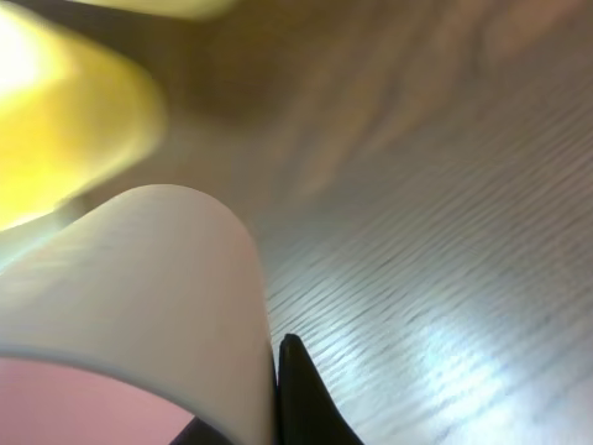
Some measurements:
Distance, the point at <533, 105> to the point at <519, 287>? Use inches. 3.5
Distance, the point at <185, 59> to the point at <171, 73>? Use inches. 0.4
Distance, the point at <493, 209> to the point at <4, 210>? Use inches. 8.6
